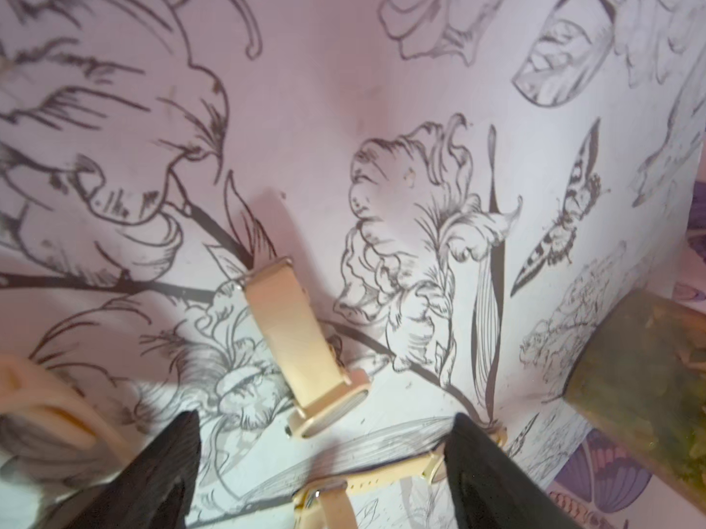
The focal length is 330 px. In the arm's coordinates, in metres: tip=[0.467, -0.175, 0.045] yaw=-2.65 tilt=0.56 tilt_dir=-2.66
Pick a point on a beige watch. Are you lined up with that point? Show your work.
Beige watch: at (328, 390)
Where the gripper would land: (307, 404)
Error right in the picture ~ 0.007 m
Error up in the picture ~ 0.002 m
Picture right, in the arm's axes = (cos(yaw), sin(yaw)) = (cos(-2.65), sin(-2.65)) = (-0.882, -0.472)
Picture up, in the arm's axes = (-sin(yaw), cos(yaw)) = (0.472, -0.882)
Move = error right * picture right + error up * picture up = 0.007 * (-0.882, -0.472) + 0.002 * (0.472, -0.882) = (-0.005, -0.005) m
New position = tip + move = (0.467, -0.175) + (-0.005, -0.005) = (0.462, -0.180) m
Length of the move = sqrt((-0.005)**2 + (-0.005)**2) = 0.007 m
Lined up (within 0.02 m)? 0.007 < 0.02, so yes
